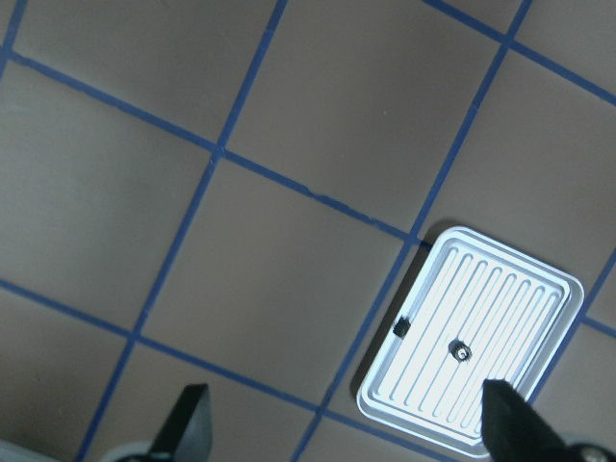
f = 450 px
The distance from the camera to the spot at pixel (317, 78) is 48 centimeters.
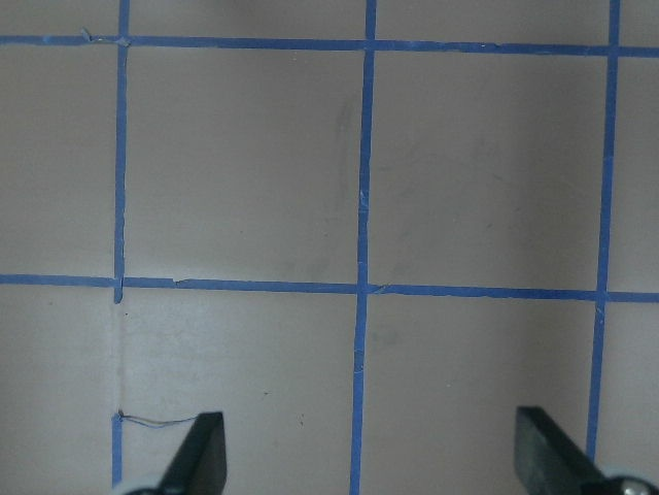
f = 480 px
The distance from the camera to the spot at pixel (401, 429) is 49 centimeters.
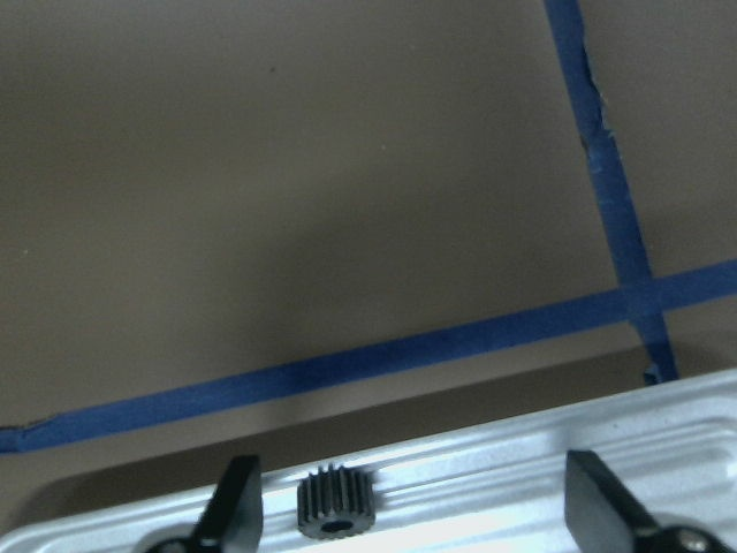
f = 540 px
The distance from the camera to the spot at pixel (154, 499) is 17 centimeters.
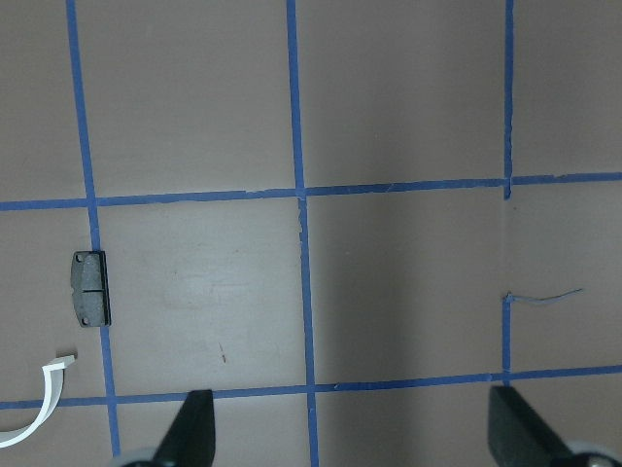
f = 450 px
The distance from the camera to the spot at pixel (156, 389) is 54 centimeters.
